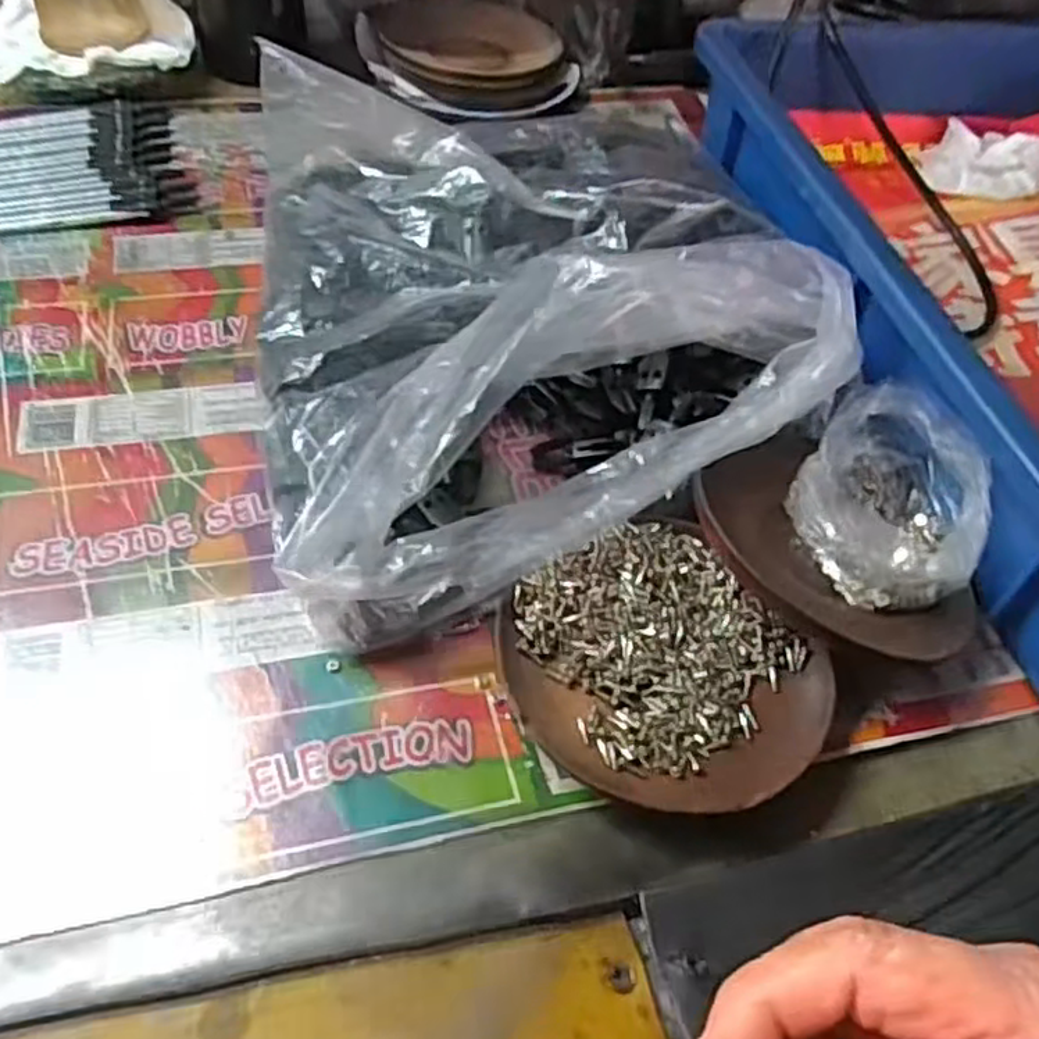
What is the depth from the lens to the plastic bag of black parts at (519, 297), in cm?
38.6
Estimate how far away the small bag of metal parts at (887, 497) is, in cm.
34.6
